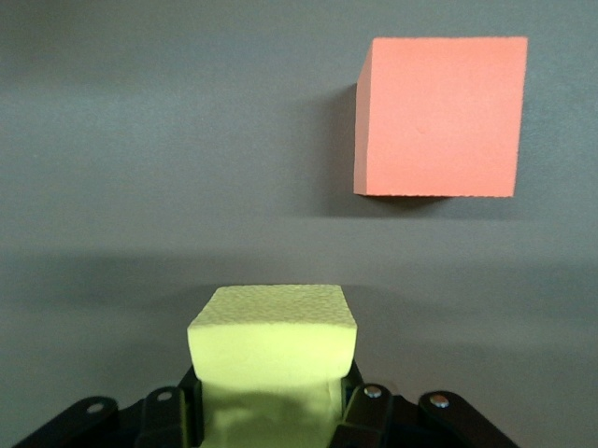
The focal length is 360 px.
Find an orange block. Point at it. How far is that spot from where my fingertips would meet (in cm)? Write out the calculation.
Where the fingertips would meet: at (277, 357), depth ~ 16.4 cm
Orange block: at (441, 98), depth ~ 14.4 cm
Forward = object depth - fingertip depth = 14.4 - 16.4 = -2.0 cm
Right of the fingertips ~ 6.7 cm
Down from the fingertips ~ -11.1 cm
Straight-line distance = sqrt(forward**2 + right**2 + down**2) = sqrt((-2.0)**2 + 6.7**2 + (-11.1)**2) = 13.1 cm
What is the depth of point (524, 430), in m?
0.214
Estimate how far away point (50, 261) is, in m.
0.222
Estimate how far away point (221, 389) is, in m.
0.121
